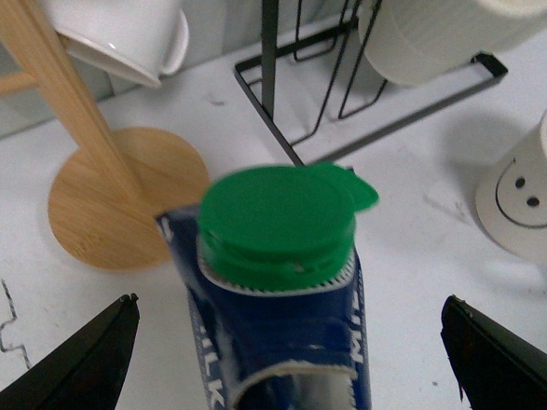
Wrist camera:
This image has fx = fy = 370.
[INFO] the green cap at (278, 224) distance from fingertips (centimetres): 3.9
